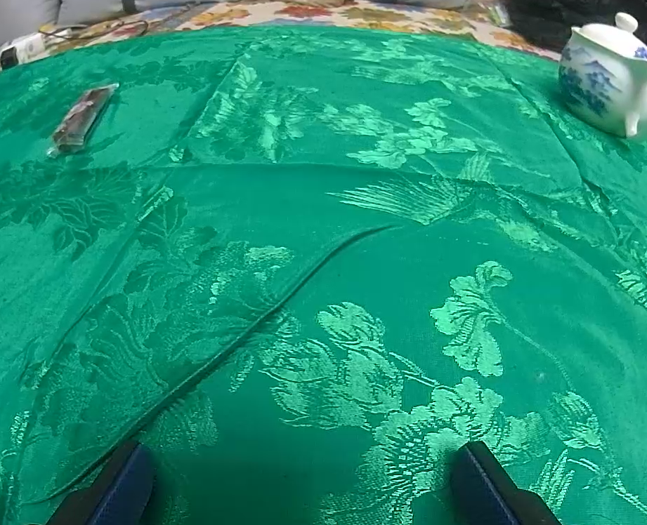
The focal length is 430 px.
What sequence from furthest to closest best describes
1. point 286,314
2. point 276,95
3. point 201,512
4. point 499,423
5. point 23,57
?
point 23,57, point 276,95, point 286,314, point 499,423, point 201,512

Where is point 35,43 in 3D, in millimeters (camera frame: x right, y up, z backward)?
(-691, 587, -812)

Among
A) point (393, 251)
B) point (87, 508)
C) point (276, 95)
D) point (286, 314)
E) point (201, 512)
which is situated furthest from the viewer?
point (276, 95)

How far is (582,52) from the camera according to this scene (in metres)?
0.282

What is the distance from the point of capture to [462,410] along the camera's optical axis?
4.86 inches

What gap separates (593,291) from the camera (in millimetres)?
163

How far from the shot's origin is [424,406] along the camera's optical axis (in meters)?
0.124

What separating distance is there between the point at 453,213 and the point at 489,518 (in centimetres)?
14.1

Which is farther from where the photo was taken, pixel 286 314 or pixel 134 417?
pixel 286 314

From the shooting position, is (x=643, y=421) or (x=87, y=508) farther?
(x=643, y=421)

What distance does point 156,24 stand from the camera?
843 mm

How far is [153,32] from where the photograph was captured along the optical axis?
790mm

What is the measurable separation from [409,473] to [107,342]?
4.30 inches

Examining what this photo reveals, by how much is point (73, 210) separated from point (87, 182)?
26 millimetres

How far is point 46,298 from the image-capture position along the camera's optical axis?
152mm

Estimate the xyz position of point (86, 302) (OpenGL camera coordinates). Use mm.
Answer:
(-91, -13, -150)

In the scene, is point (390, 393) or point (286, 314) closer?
point (390, 393)

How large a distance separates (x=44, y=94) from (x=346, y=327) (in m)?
0.396

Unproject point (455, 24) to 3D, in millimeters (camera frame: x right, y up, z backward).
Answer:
(307, 563, -874)

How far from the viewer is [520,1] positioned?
862mm

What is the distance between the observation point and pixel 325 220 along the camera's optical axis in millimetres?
186

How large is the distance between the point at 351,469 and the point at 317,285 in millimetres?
69

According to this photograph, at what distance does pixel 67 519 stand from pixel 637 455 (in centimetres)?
16.7
